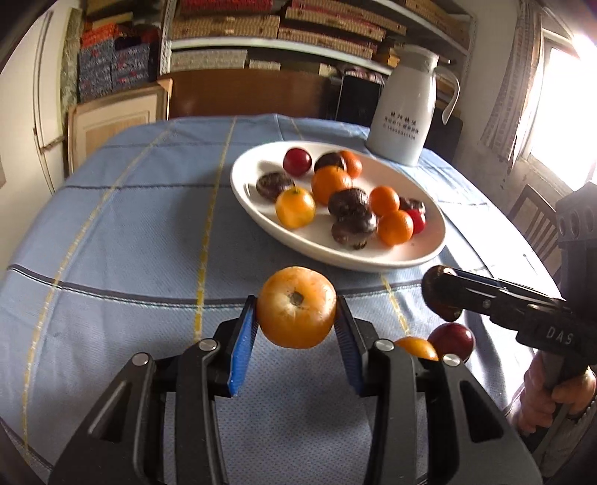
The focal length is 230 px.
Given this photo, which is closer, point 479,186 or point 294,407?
point 294,407

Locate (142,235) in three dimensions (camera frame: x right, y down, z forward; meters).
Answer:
(-0.151, -0.010, 0.190)

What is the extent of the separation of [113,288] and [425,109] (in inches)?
24.04

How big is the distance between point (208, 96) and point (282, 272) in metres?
1.179

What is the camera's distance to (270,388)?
119 millimetres

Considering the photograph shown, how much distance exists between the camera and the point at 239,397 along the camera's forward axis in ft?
0.364

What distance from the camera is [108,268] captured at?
6.04 inches

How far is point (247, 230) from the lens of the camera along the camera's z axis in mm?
220

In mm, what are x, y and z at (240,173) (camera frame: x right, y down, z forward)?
(-60, -80, 240)

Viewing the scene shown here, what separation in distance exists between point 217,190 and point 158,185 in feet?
0.280

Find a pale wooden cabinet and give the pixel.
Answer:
(116, 119)

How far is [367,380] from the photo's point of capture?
0.065 metres

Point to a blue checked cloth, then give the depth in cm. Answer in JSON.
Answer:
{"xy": [122, 231], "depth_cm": 18.8}

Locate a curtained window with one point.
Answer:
(559, 108)

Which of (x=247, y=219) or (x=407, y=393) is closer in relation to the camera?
(x=407, y=393)

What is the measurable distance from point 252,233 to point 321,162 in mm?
139

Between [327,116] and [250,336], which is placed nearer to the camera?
[250,336]

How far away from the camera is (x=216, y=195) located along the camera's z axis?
0.256 metres

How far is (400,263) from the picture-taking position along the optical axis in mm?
162

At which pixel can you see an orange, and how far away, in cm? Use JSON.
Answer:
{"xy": [296, 306], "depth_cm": 10.4}

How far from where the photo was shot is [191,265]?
0.580 feet

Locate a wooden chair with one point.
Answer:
[537,219]
